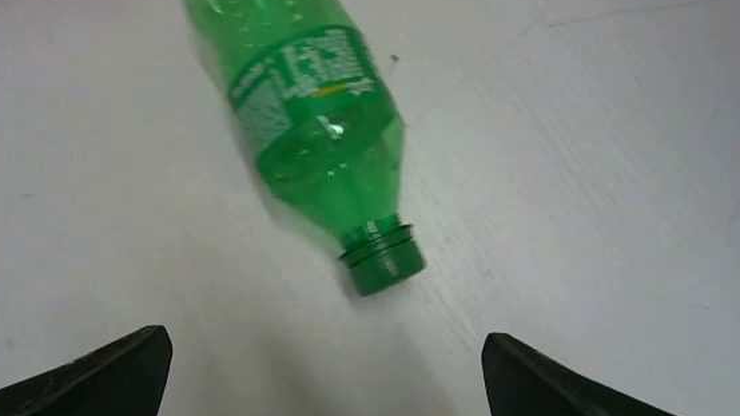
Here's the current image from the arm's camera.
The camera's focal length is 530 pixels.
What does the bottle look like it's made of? Clear, tinted plastic
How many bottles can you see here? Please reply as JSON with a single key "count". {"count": 1}
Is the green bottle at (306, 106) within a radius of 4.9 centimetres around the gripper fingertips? No
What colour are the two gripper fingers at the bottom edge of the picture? Black
